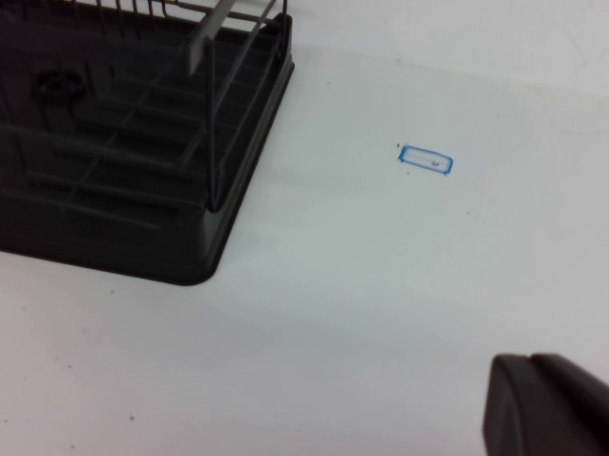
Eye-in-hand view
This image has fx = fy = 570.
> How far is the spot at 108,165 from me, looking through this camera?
Somewhere near 0.324m.
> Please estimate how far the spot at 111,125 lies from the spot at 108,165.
Close to 0.044m.
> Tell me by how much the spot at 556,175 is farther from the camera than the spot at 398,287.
About 0.095m further away.
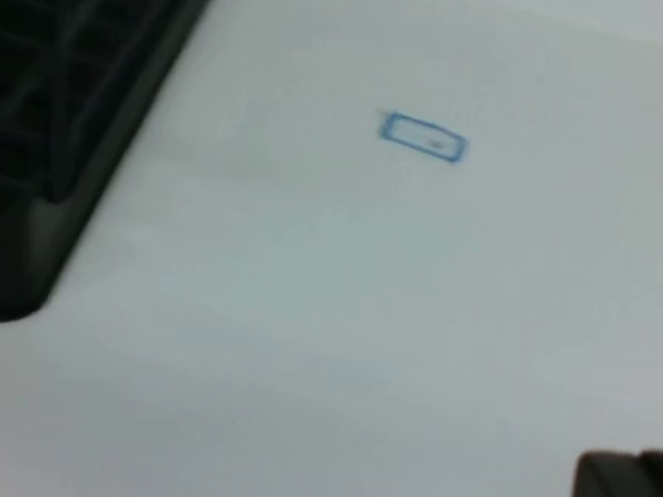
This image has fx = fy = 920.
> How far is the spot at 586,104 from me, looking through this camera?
Somewhere near 0.448m.
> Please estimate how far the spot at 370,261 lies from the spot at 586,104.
Close to 0.172m.
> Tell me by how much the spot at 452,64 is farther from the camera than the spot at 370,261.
About 0.106m further away.
